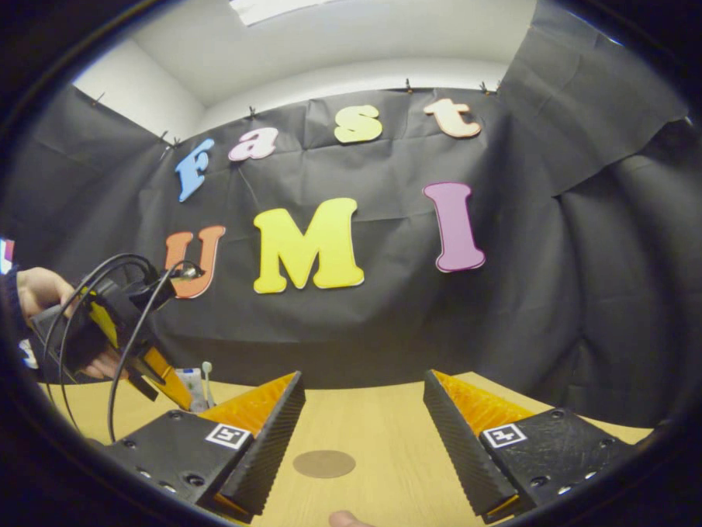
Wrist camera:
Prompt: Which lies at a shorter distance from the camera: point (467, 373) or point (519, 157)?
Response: point (467, 373)

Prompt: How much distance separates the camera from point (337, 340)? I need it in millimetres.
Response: approx. 716 mm

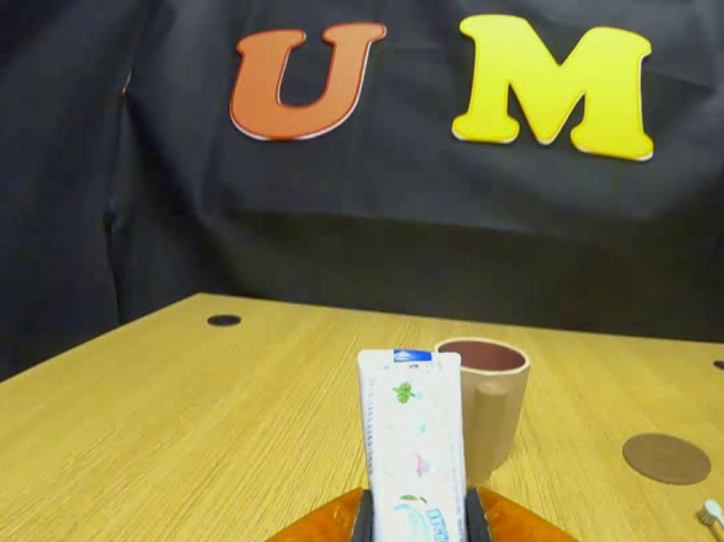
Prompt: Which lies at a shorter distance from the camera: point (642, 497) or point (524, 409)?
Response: point (642, 497)

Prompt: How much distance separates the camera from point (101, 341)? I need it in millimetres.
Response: approx. 492 mm

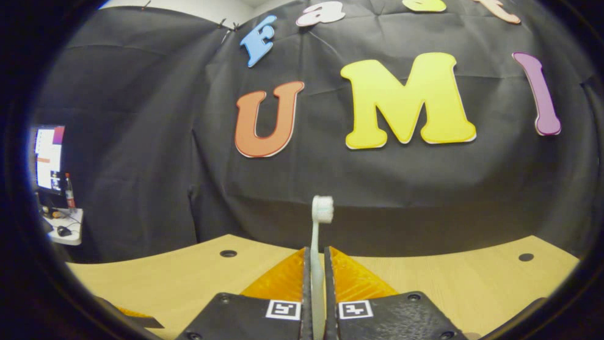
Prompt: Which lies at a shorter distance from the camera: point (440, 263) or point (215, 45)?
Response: point (440, 263)

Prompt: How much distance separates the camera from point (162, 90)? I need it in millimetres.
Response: approx. 874 mm

